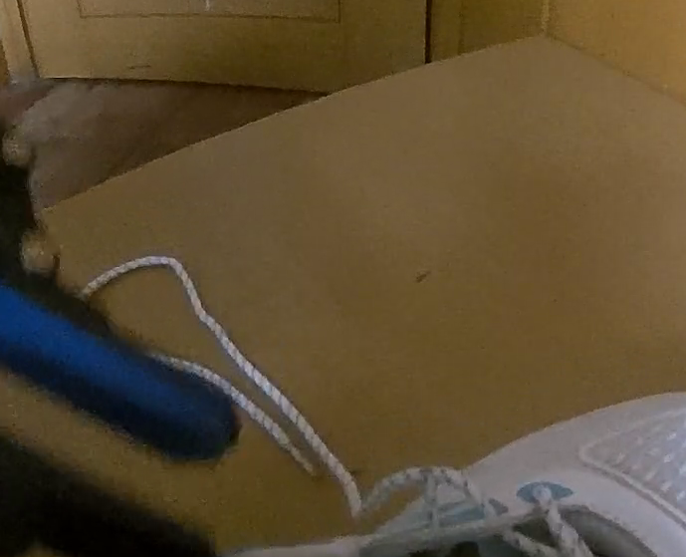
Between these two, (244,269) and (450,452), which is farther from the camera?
(244,269)

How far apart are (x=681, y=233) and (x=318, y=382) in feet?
0.690

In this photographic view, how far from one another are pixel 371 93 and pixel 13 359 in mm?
409

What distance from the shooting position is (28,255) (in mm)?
120

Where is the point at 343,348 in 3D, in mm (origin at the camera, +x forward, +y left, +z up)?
(314, 0, -29)

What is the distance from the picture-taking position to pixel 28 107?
1325mm

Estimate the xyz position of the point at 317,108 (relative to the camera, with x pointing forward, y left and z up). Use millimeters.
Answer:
(481, 18, 112)

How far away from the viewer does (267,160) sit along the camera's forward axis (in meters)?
0.433

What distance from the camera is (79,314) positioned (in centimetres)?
12.0

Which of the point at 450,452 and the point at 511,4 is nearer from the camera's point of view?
the point at 450,452

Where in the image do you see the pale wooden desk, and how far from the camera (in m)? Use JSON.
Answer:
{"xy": [638, 236], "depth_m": 0.364}

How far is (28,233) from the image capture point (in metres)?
0.124

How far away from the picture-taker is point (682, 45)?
1.512 feet

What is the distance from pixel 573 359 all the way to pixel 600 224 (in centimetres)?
10.1

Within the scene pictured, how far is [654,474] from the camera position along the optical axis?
161 millimetres

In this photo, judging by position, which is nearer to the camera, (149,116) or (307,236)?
(307,236)

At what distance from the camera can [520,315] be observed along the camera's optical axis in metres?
0.324

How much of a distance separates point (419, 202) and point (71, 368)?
0.958 feet
